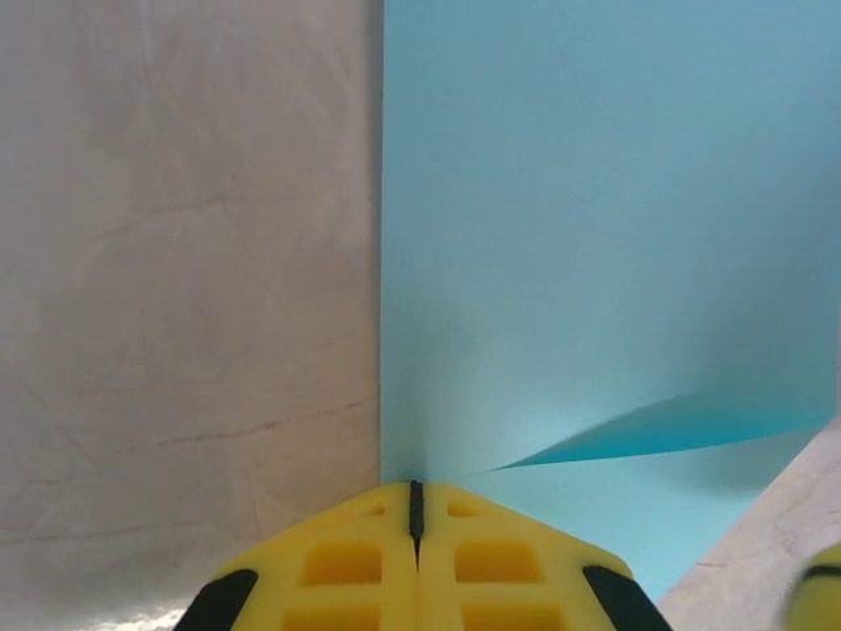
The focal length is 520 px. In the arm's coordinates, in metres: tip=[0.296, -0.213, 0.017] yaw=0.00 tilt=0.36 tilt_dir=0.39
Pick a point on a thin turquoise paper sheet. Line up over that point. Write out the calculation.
Thin turquoise paper sheet: pixel (611, 183)
Going straight down, the gripper lands at: (414, 507)
Gap right in the image ≈ 0.034 m
Gap up in the image ≈ 0.056 m
Image right, in the arm's axes = (cos(yaw), sin(yaw)) = (cos(0.00), sin(0.00)) = (1.000, 0.000)
Image up, in the arm's axes = (-sin(yaw), cos(yaw)) = (0.000, 1.000)
Move = gap right × image right + gap up × image up = 0.034 × (1.000, 0.000) + 0.056 × (0.000, 1.000) = (0.034, 0.056) m
Goal = tip + move = (0.296, -0.213) + (0.034, 0.056) = (0.330, -0.157) m
Distance to move = √(0.034² + 0.056²) = 0.066 m
Lined up before the move (within 0.02 m)? 0.066 ≥ 0.02, so no
